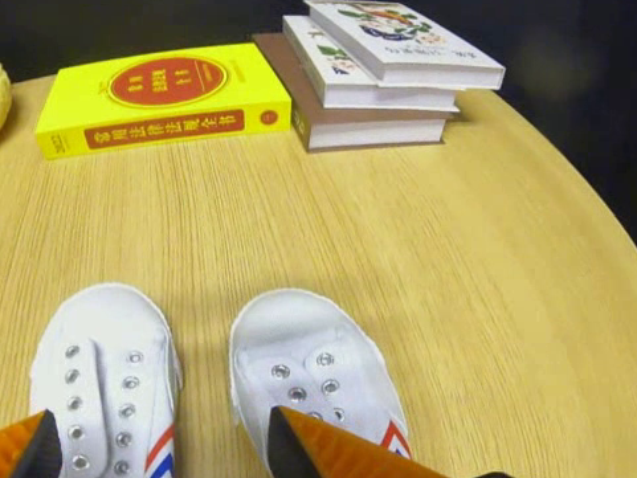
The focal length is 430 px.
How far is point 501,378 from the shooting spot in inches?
10.57

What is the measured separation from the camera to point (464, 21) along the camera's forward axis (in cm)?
68.5

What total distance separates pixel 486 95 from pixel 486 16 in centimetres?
26.8

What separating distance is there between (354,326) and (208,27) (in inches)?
23.82

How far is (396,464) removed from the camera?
0.108 meters

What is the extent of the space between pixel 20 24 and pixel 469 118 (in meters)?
0.691

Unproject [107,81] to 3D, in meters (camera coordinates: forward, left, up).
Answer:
(0.432, 0.230, 0.216)

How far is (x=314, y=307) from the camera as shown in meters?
0.244

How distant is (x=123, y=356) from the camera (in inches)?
7.68

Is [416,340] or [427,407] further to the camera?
[416,340]

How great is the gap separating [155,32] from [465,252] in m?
0.585

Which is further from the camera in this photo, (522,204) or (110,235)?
(522,204)

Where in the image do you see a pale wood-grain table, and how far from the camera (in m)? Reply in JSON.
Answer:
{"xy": [488, 280], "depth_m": 0.332}

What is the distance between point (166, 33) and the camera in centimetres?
59.9

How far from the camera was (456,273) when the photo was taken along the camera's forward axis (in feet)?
1.093

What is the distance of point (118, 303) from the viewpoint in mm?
217

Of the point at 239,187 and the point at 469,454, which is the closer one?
the point at 469,454

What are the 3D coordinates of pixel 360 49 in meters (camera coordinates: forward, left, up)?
(0.412, -0.059, 0.217)
